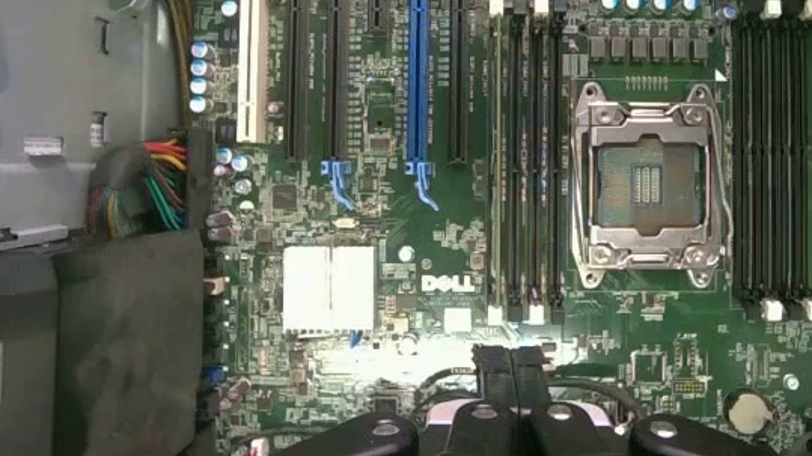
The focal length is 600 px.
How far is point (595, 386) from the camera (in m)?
0.293
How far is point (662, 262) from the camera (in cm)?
29.6
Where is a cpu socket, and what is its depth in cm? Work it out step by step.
Pixel: (651, 209)
Edges: (652, 103), (652, 268)
Span in pixels = 268 − 103 = 165 px
Actual span ≈ 8.3 cm
Depth = focal length × actual span ÷ span in pixels = 600 × 8.3 ÷ 165 = 30.2 cm
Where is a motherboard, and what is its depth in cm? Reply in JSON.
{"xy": [506, 122], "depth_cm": 30.1}
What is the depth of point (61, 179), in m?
0.218
